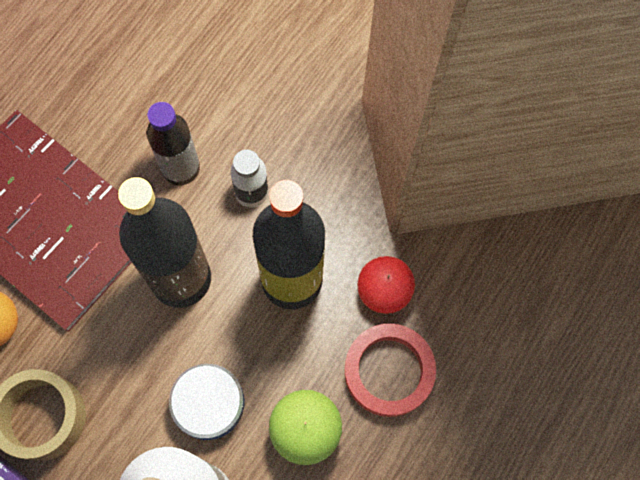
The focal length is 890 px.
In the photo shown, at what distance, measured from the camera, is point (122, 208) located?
110.5 cm

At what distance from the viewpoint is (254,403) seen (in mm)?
1051

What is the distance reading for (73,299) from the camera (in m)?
1.070

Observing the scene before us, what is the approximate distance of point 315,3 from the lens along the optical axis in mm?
1213

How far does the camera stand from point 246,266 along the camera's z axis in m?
1.101

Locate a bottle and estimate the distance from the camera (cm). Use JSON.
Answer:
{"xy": [163, 245], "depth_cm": 88.6}

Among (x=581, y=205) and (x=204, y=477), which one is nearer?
(x=204, y=477)

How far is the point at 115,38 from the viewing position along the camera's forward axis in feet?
3.914

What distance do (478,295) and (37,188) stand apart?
56.5cm

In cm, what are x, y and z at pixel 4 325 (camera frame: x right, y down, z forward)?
(-36.4, 9.9, 102.4)

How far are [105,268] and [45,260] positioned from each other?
7.4 centimetres

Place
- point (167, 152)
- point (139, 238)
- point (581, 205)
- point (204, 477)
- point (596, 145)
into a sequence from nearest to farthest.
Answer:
point (204, 477)
point (139, 238)
point (596, 145)
point (167, 152)
point (581, 205)

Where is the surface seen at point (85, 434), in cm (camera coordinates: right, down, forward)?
(-27.4, 22.7, 103.8)

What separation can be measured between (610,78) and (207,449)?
1.978 feet

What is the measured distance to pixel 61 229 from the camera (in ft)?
3.596

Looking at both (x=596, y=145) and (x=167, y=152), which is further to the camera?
(x=167, y=152)

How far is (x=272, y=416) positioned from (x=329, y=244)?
0.768 ft

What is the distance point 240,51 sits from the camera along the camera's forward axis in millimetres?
1189
